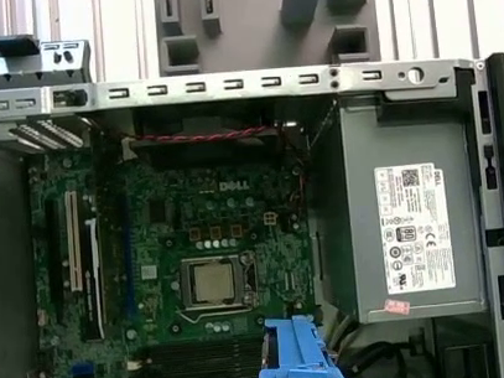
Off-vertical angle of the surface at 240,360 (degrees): 82
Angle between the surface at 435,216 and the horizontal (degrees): 2
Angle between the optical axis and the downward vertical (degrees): 7
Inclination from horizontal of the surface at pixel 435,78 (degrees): 6
